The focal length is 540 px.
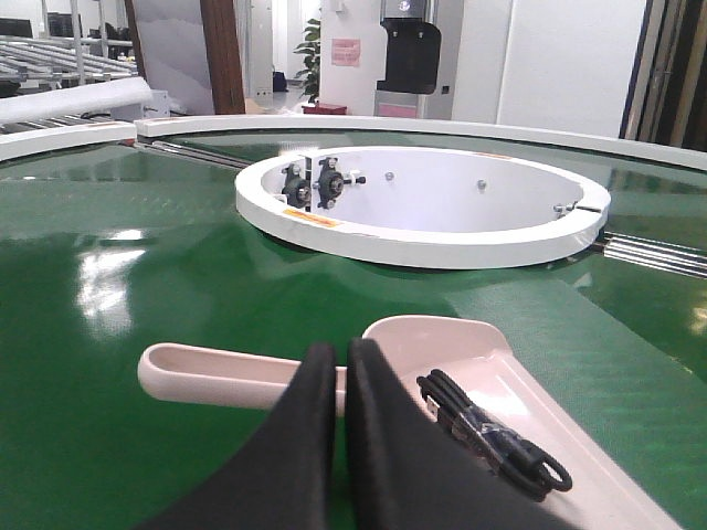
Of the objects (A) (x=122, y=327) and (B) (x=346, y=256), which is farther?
(B) (x=346, y=256)

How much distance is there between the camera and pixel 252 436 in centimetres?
8.9

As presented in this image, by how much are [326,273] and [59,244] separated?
32.7 centimetres

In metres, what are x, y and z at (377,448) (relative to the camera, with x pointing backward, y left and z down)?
(-0.080, -0.006, 0.030)

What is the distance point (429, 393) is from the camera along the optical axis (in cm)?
35.3

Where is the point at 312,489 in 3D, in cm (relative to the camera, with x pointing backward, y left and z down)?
(-7.0, 0.3, 3.2)

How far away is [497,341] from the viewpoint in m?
0.461

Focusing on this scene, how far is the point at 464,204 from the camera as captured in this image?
45.85 inches

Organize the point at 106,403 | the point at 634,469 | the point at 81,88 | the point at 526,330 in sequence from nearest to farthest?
the point at 634,469 < the point at 106,403 < the point at 526,330 < the point at 81,88

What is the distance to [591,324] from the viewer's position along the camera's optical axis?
1.742ft

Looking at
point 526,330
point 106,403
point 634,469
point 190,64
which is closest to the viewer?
point 634,469

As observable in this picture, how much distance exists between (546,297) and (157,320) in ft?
1.291

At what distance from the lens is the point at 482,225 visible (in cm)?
114.1

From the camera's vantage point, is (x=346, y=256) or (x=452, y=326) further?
(x=346, y=256)

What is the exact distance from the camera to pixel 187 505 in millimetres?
69

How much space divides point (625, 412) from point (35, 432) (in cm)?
40.8

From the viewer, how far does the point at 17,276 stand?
0.571 metres

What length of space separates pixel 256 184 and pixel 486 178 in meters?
0.535

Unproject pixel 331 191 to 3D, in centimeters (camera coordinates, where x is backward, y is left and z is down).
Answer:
(-110.5, 1.6, -10.1)

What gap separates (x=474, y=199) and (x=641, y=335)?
66.6cm

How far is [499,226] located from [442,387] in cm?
81.6

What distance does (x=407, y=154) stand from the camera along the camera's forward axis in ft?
3.877

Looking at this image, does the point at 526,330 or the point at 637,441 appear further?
the point at 526,330
